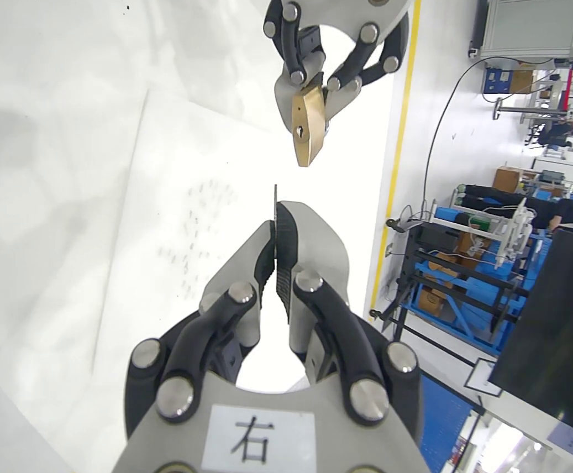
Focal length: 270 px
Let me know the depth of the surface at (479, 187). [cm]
Roughly 353.7 cm.
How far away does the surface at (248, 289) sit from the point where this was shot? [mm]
Maybe 86 mm.
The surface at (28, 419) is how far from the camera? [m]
Depth: 0.236 m.
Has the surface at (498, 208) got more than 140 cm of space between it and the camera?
Yes
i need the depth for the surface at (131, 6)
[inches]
I'd estimate 6.9 in.
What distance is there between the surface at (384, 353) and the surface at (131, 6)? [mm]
roughly 279 mm
